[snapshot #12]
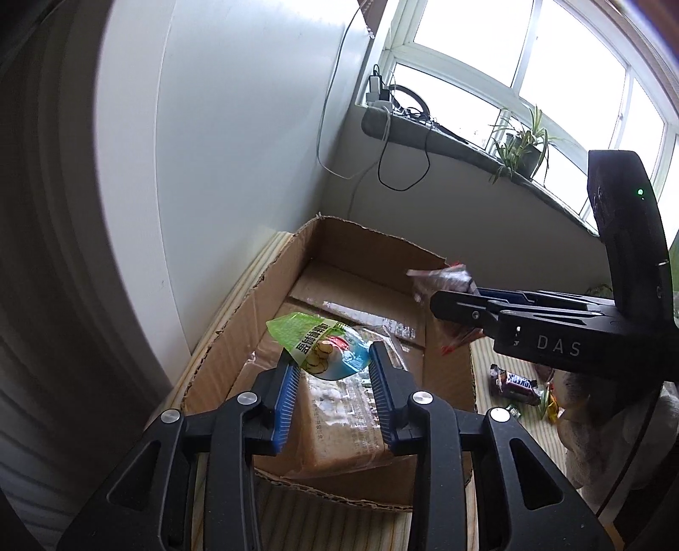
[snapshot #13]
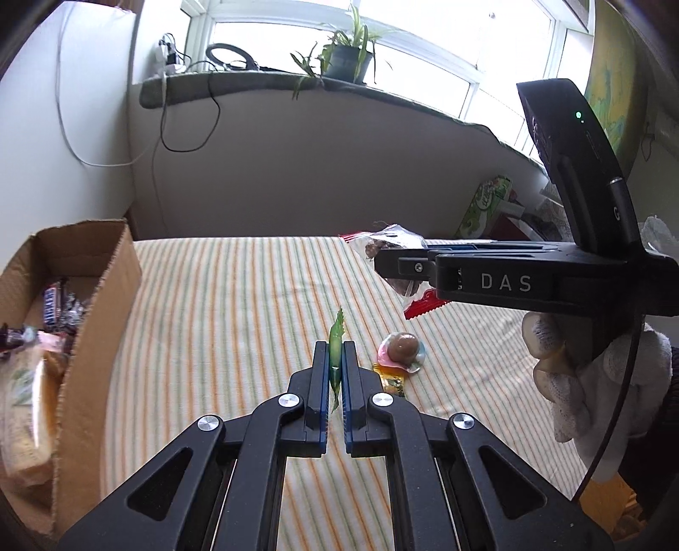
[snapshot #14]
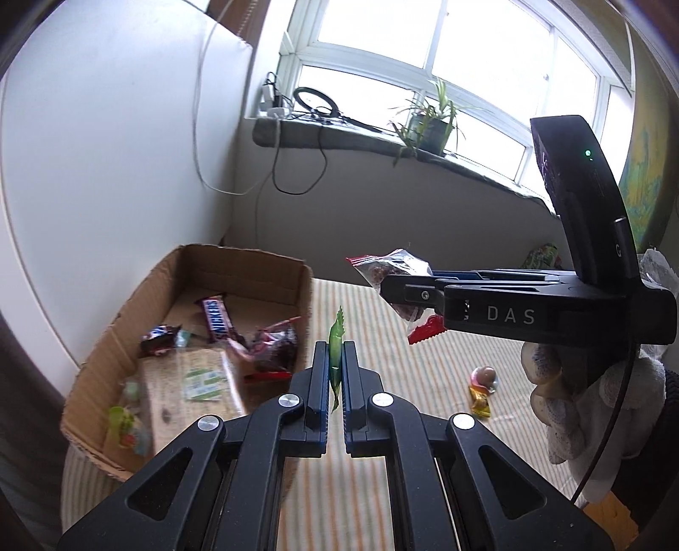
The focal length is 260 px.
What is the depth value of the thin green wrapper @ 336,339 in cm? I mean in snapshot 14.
around 12.4 cm

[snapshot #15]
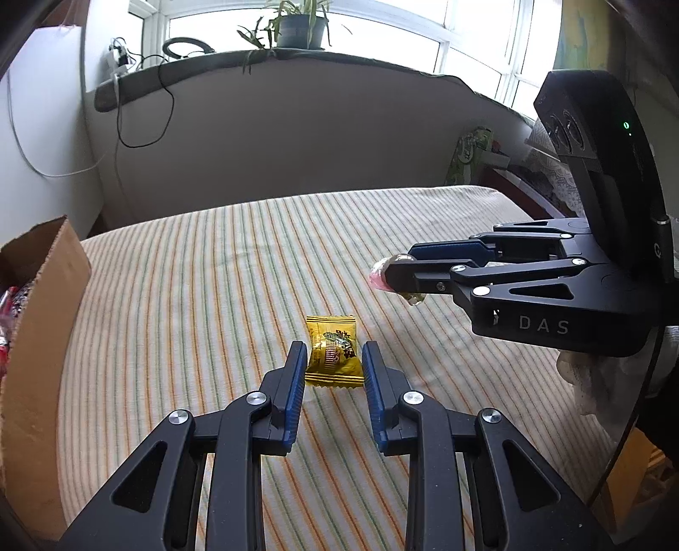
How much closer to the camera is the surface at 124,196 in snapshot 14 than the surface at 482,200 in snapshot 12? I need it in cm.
41.4 cm

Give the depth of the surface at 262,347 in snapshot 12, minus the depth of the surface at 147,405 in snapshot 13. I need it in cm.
7.8 cm

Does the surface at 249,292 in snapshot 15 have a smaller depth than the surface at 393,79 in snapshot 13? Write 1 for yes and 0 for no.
1

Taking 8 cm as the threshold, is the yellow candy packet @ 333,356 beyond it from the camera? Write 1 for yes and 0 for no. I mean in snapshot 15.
1

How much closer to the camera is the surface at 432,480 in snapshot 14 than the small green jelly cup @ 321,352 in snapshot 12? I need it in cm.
6.3 cm

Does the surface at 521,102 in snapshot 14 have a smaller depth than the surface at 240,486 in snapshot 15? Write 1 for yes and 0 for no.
0

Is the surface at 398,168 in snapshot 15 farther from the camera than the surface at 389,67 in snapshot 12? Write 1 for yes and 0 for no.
0

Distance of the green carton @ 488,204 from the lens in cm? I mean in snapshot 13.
around 78.3 cm

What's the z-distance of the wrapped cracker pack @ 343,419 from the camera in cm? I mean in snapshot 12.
around 14.5 cm

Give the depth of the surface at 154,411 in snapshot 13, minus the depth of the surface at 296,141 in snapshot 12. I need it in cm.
-17.2 cm

